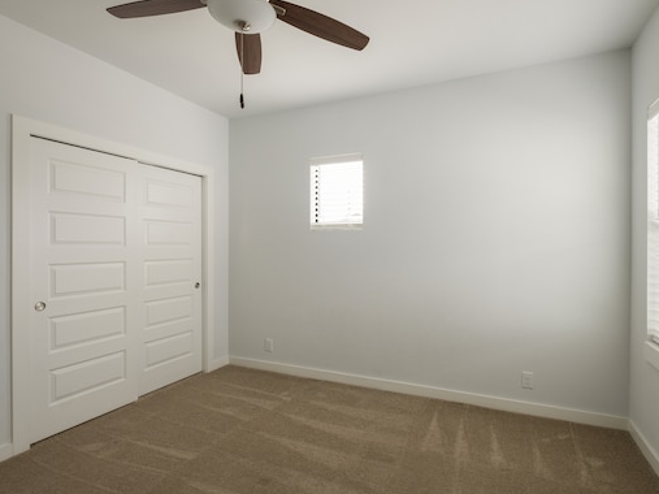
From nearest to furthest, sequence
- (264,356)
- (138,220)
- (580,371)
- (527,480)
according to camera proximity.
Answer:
(527,480)
(580,371)
(138,220)
(264,356)

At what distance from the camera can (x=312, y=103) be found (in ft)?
12.1

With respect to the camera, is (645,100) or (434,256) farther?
(434,256)

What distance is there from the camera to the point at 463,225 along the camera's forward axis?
10.0 ft

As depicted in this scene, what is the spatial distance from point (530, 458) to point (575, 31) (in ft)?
9.09

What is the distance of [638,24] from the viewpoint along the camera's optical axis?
226 centimetres

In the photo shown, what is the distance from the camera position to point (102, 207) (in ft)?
9.71

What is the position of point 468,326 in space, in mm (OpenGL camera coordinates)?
(1177, -675, -3036)

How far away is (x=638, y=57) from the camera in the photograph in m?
2.40

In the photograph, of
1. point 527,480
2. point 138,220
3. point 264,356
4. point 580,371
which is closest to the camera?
point 527,480

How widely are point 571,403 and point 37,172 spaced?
4157mm

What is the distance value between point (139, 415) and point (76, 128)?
2.22m

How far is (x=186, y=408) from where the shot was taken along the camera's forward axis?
3.05m

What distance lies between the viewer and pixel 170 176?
11.7 ft

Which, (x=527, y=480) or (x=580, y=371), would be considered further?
(x=580, y=371)

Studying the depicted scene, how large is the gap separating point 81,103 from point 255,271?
209cm

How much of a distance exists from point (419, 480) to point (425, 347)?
1274mm

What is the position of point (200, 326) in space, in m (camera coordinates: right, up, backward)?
(-1.35, -0.85, -3.94)

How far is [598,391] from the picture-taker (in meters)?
2.62

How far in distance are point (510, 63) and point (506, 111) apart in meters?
0.35

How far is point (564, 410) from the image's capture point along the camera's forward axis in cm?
271

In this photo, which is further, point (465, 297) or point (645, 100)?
point (465, 297)

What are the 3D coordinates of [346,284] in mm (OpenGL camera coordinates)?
(173, -364, -3581)
